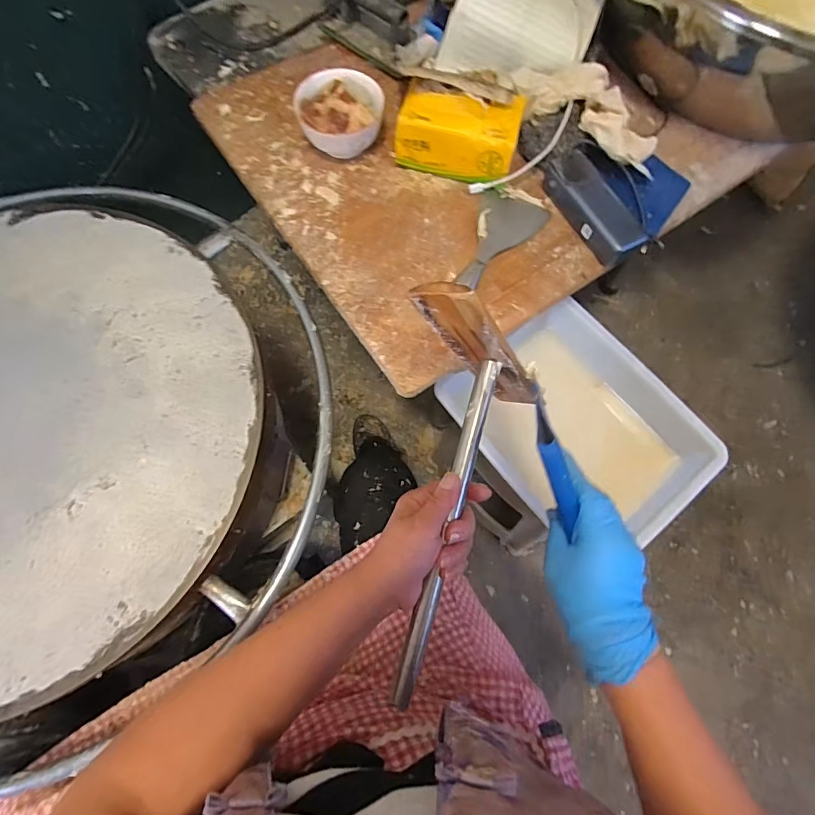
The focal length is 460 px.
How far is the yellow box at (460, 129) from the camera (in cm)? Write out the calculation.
Edges: (394, 135), (519, 135)
Actual size ≈ 16.4 cm
Size in pixels = 519 - 394 = 125 px
Distance = focal length * actual size / size in pixels = 460 * 16.4 / 125 = 60.4 cm
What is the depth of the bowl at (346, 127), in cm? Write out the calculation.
Edges: (339, 68), (340, 160)
Actual size ≈ 12.6 cm
Size in pixels = sqrt((340 - 339)^2 + (160 - 68)^2) = 92 px
Distance = focal length * actual size / size in pixels = 460 * 12.6 / 92 = 63.0 cm
